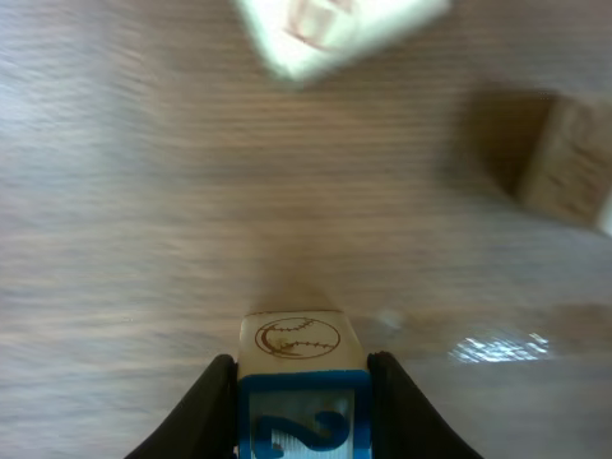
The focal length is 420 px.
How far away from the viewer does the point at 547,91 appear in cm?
10.4

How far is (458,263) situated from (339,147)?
0.152ft

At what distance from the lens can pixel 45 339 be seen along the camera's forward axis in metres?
0.11

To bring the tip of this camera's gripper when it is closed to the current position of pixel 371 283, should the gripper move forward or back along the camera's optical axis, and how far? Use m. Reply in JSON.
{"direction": "forward", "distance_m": 0.019}

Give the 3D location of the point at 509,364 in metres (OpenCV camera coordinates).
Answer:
(0.062, 0.041, 0.125)

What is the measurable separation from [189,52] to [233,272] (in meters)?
0.06

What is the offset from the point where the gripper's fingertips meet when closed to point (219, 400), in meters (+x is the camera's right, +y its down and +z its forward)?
(-0.015, -0.002, -0.019)

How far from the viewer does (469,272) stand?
11.6 cm

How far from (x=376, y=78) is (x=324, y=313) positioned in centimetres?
6.2

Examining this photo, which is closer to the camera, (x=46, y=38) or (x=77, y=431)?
(x=46, y=38)

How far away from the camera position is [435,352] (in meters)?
0.12

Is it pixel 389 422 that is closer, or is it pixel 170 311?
pixel 389 422

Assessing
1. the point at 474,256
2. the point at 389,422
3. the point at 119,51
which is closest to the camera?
the point at 389,422

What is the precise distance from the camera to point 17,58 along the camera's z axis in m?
0.09

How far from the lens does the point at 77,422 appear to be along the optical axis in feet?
0.39

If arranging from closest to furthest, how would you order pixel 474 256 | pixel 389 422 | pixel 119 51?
pixel 389 422 → pixel 119 51 → pixel 474 256

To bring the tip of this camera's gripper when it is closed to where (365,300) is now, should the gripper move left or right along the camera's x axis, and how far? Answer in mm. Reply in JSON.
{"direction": "right", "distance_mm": 18}

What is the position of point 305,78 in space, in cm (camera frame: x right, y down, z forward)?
(0.0, -3.6, 9.8)

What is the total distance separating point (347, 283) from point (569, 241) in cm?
6.4

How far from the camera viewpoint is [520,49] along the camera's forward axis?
10.1 cm

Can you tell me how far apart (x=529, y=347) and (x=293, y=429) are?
8.2cm

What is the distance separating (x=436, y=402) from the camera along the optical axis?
0.13 metres

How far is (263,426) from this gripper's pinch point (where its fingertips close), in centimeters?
1.6

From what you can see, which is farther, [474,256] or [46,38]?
[474,256]

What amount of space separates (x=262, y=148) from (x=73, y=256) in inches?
2.20

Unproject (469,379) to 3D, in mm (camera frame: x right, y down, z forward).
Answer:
(50, 46, 126)

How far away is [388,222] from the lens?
4.32 inches
